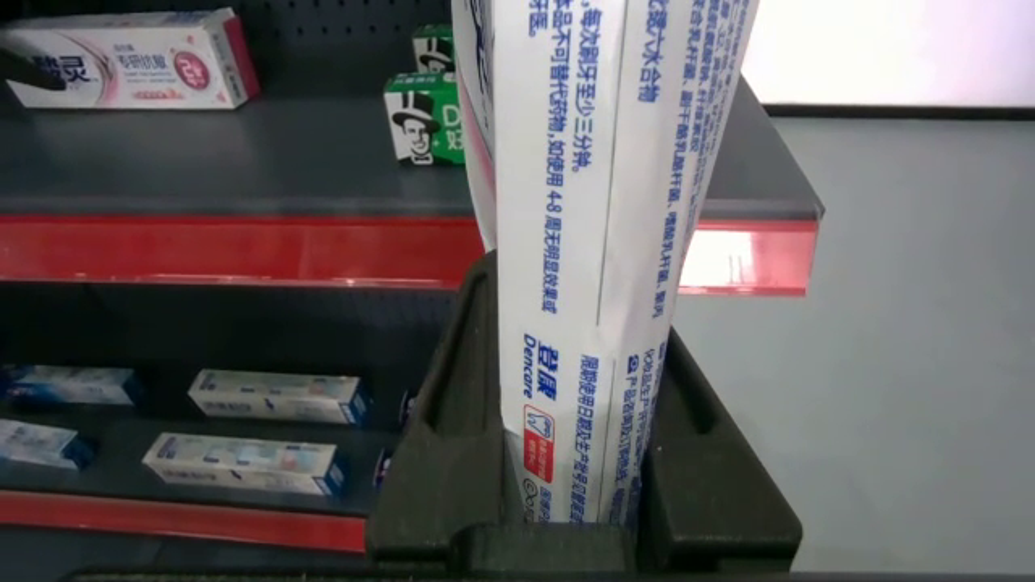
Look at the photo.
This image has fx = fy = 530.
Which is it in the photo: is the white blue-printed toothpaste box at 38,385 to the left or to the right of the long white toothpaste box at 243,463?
Left.

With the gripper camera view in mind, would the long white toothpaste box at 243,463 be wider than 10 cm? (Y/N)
N.

